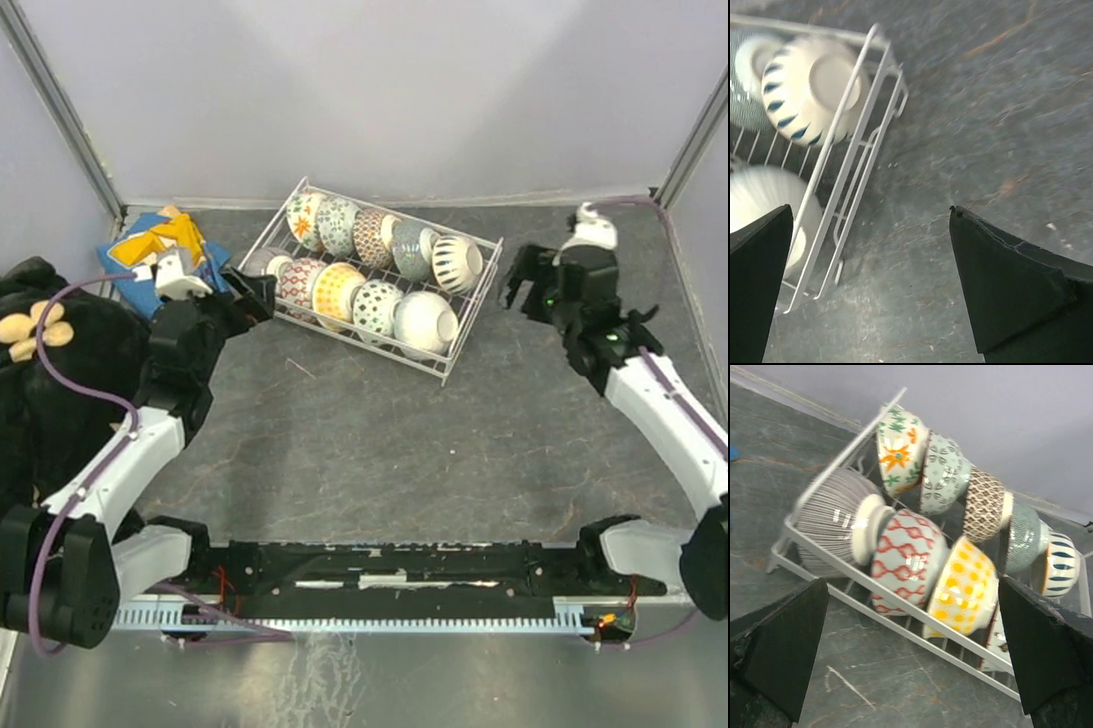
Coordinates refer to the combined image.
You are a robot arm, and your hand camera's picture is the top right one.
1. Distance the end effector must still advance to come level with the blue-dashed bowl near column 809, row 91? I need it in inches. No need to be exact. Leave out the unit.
6
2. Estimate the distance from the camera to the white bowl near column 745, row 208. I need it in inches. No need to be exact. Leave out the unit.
10
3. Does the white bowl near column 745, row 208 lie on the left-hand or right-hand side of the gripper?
left
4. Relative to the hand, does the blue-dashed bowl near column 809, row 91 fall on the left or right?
left
